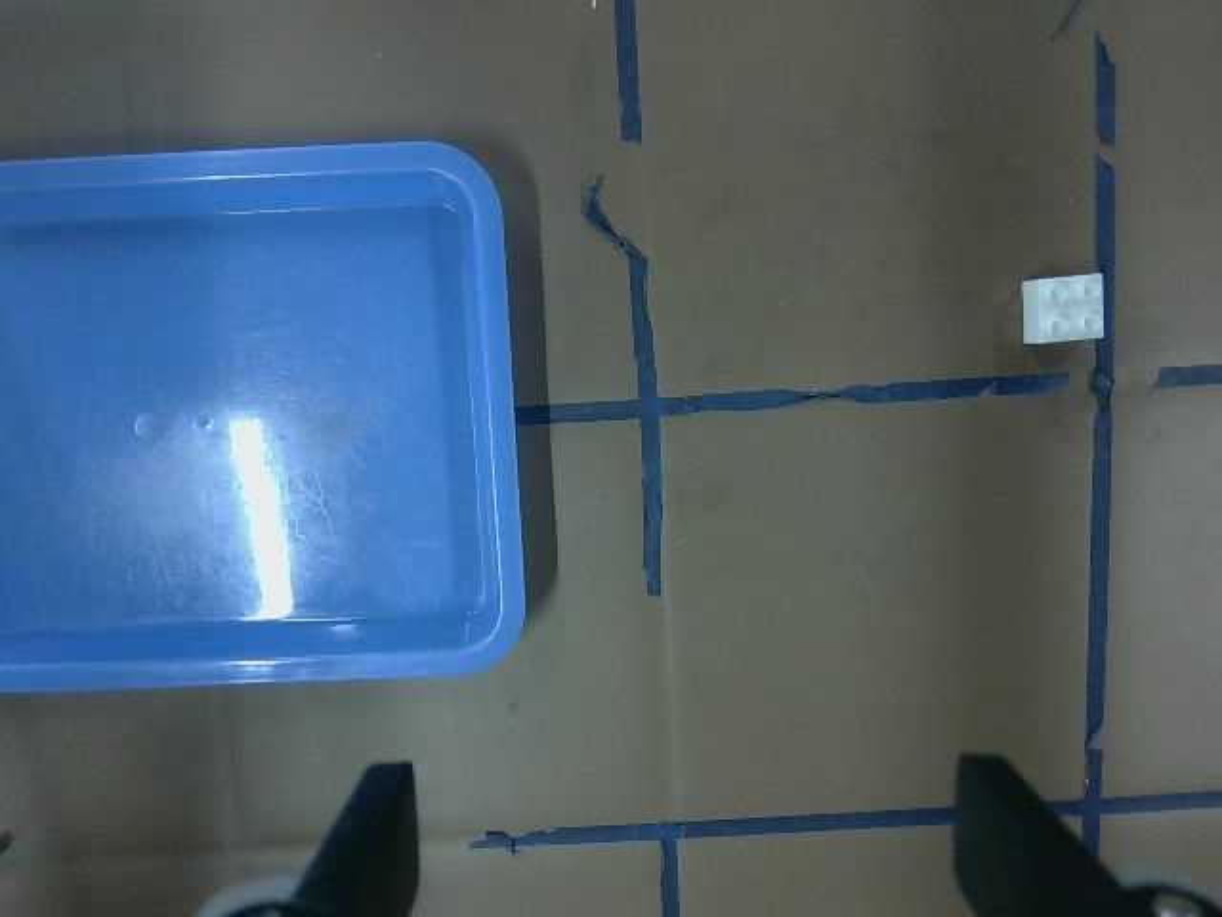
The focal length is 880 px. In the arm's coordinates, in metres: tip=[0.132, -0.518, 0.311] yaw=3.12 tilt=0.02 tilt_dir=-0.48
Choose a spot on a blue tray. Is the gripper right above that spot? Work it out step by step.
Blue tray: pixel (260, 459)
Going straight down, the gripper lands at: (649, 517)
Offset right in the image ~ -0.206 m
Offset up in the image ~ 0.034 m
Image right, in the arm's axes = (cos(yaw), sin(yaw)) = (cos(3.12), sin(3.12)) = (-1.000, 0.022)
Image up, in the arm's axes = (-sin(yaw), cos(yaw)) = (-0.022, -1.000)
Move = offset right * image right + offset up * image up = -0.206 * (-1.000, 0.022) + 0.034 * (-0.022, -1.000) = (0.205, -0.039) m
Target = tip + move = (0.132, -0.518) + (0.205, -0.039) = (0.337, -0.557) m
Length of the move = sqrt(0.205**2 + (-0.039)**2) = 0.209 m
Lined up (within 0.02 m)? 0.209 >= 0.02, so no
